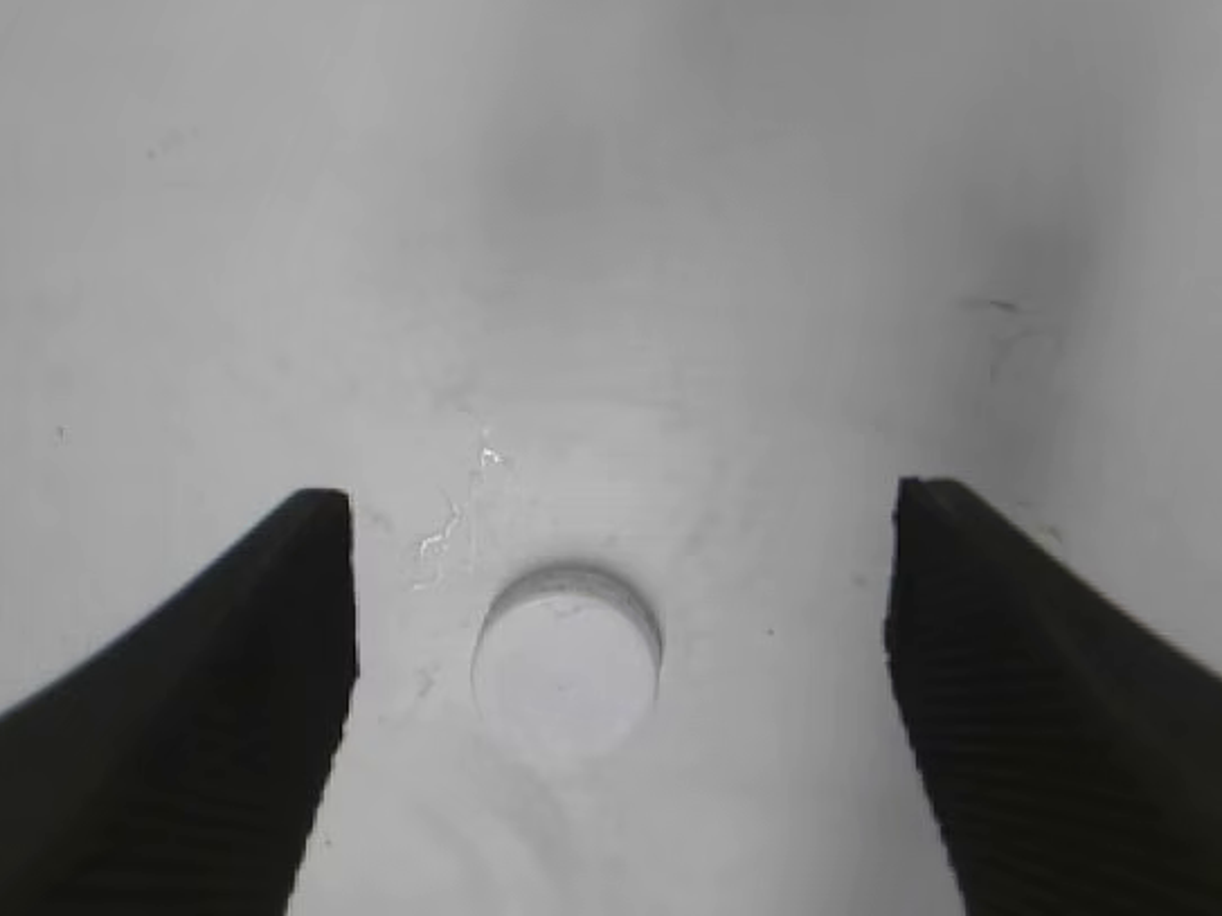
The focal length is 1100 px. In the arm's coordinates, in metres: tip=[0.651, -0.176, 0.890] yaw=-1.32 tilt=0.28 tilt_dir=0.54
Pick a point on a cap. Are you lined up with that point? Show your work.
Cap: at (565, 656)
Spot straight below the gripper: (658, 375)
Gap right in the picture ≈ -0.019 m
Gap up in the picture ≈ -0.059 m
Picture right, in the arm's axes = (cos(yaw), sin(yaw)) = (cos(-1.32), sin(-1.32)) = (0.248, -0.969)
Picture up, in the arm's axes = (-sin(yaw), cos(yaw)) = (0.969, 0.248)
Move = gap right * picture right + gap up * picture up = -0.019 * (0.248, -0.969) + (-0.059) * (0.969, 0.248) = (-0.062, 0.004) m
Goal = tip + move = (0.651, -0.176) + (-0.062, 0.004) = (0.589, -0.172) m
Length of the move = sqrt((-0.062)^2 + 0.004^2) = 0.062 m
Lined up (within 0.02 m)? 0.062 >= 0.02, so no
